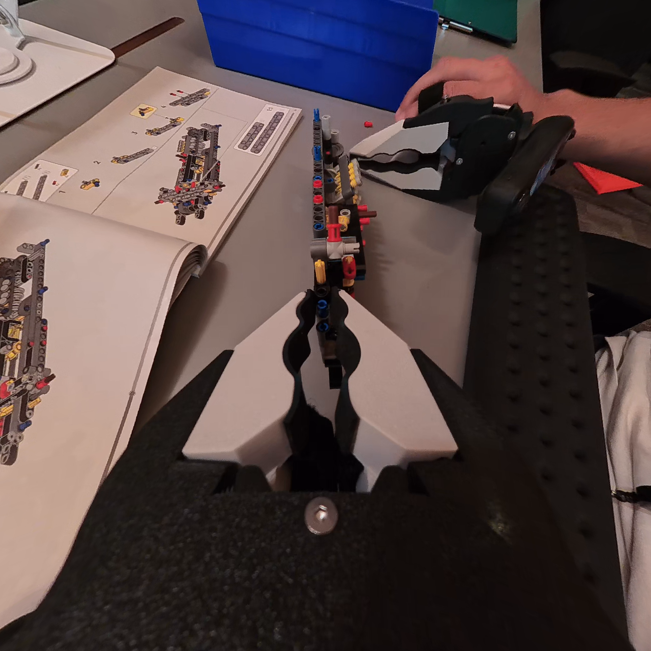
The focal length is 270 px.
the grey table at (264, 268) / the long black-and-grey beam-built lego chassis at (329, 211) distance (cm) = 9.1
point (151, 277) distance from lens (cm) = 18.9
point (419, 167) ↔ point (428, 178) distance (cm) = 1.5
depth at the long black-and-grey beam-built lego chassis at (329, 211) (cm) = 17.0
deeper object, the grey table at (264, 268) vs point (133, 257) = grey table at (264, 268)
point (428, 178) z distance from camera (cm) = 28.8
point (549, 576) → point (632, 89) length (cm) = 418.0
